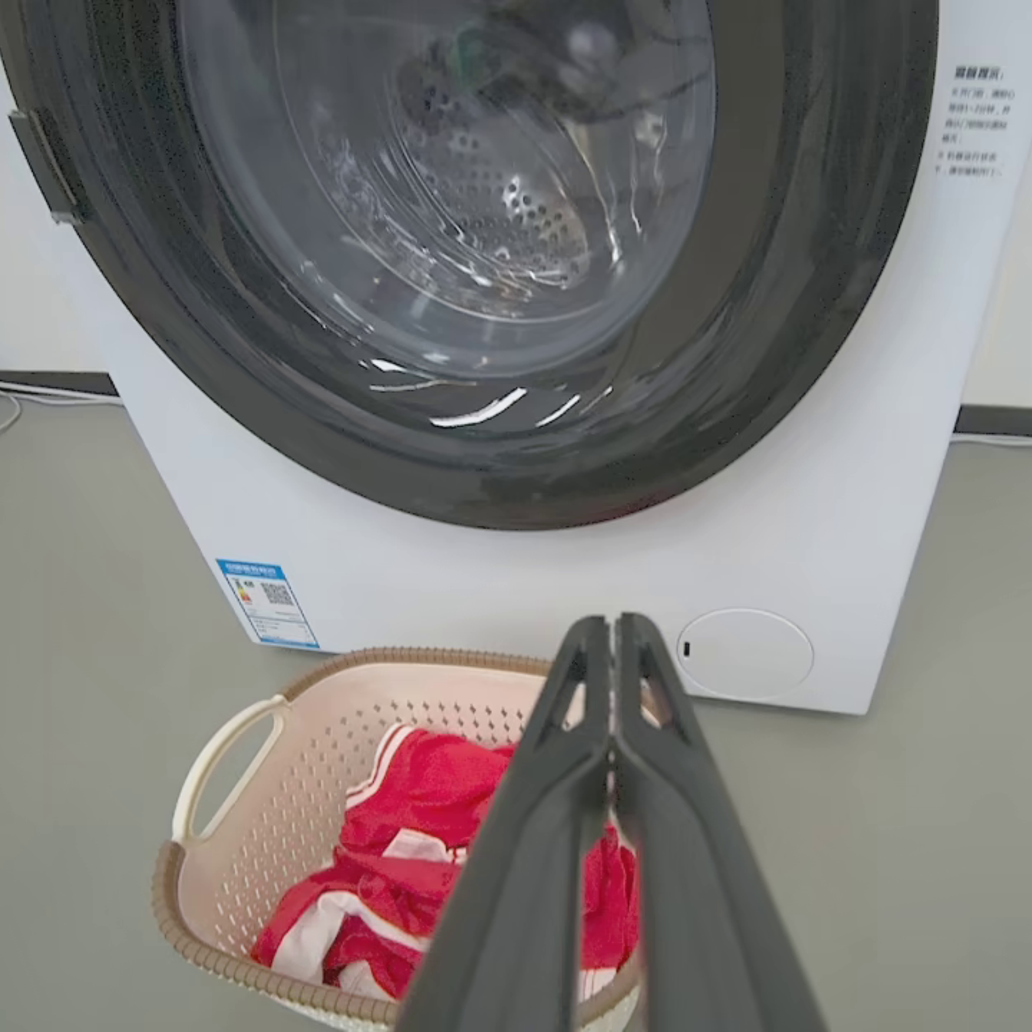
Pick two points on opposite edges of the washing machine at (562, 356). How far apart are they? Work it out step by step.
True span ≈ 64.1 cm
Endpoints: (103, 356), (971, 356)
Span in pixels = 971 − 103 = 868 px
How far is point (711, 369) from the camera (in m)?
0.44
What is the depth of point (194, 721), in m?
0.73
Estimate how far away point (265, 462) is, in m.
0.60
